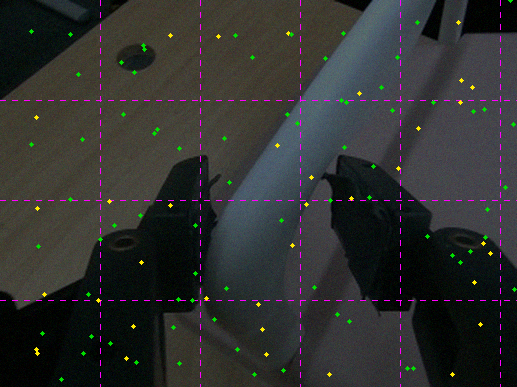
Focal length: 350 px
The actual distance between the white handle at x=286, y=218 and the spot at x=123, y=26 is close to 48 cm.
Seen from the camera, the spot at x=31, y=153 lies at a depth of 37 cm.
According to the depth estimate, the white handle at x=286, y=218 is 10 cm from the camera.
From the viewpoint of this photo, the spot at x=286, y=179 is 10 cm away.
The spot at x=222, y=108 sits 41 cm from the camera.
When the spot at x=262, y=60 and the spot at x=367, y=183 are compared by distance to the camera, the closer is the spot at x=367, y=183.
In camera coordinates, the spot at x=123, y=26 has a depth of 47 cm.
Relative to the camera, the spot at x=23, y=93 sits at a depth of 41 cm.
